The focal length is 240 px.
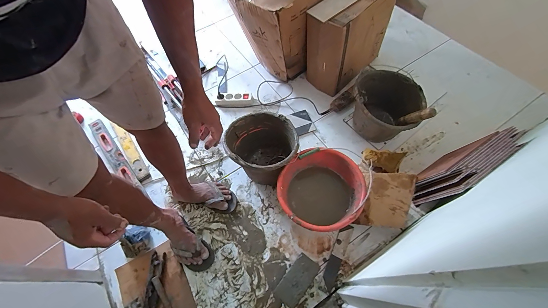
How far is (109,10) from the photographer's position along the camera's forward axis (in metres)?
0.453

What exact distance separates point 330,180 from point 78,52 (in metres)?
0.870

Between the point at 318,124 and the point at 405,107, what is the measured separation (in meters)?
0.370

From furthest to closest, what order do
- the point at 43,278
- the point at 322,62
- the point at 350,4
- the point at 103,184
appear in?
the point at 322,62 > the point at 350,4 > the point at 43,278 > the point at 103,184

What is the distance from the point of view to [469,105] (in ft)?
4.042

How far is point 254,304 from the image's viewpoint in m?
0.812

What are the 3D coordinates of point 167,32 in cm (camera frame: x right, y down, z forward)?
(-19.9, -22.7, 44.8)

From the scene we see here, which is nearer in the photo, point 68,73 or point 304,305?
point 68,73

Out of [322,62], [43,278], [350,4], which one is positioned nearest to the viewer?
[43,278]

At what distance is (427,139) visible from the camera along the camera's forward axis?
3.529ft

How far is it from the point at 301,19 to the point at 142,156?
36.11 inches

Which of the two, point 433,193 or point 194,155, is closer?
point 433,193

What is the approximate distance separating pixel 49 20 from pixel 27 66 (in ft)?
0.258

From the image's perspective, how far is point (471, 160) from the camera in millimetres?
756

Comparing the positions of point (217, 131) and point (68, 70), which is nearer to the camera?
point (68, 70)

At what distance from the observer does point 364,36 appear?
1.073 metres

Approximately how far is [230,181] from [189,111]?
56.2cm

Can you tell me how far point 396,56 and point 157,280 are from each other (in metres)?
1.672

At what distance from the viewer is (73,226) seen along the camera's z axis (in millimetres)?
407

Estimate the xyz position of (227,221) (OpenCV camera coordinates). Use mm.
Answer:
(-186, 269, 954)

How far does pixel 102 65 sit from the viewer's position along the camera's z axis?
1.530 ft

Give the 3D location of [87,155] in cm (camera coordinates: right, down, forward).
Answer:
(-39.3, 0.2, 50.4)

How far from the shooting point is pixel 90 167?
50.8cm
